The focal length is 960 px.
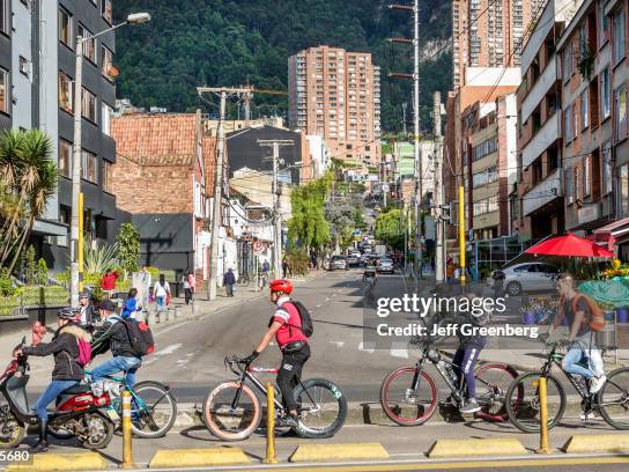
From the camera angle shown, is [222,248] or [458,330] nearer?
[458,330]

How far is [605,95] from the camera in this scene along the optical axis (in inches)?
1485

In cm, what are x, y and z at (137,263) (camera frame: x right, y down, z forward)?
(-937, 143, 5064)

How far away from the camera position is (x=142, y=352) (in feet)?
40.0

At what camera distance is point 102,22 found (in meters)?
48.0

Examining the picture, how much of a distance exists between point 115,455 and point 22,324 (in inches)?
744

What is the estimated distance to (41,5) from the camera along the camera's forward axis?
128 ft

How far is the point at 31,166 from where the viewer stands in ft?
98.5

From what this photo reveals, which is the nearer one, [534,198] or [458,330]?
[458,330]

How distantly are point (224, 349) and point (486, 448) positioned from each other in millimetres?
14125

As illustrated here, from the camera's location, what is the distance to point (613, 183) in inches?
1403

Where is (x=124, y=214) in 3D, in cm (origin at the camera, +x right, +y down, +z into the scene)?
(-1066, -120, 5375)

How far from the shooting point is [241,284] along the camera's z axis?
72.2 m

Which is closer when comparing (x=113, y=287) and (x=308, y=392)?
(x=308, y=392)

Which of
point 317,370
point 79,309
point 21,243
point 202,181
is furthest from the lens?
point 202,181

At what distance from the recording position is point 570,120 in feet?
148

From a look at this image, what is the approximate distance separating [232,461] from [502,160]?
67828 mm

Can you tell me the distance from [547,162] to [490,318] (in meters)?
39.8

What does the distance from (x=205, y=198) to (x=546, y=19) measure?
2729 cm

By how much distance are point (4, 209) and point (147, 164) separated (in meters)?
30.9

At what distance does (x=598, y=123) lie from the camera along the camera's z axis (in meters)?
39.3

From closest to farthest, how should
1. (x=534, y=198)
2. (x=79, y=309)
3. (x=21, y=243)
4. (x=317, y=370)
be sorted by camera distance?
1. (x=79, y=309)
2. (x=317, y=370)
3. (x=21, y=243)
4. (x=534, y=198)

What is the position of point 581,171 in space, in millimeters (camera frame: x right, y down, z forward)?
(11786, -2838, 42752)
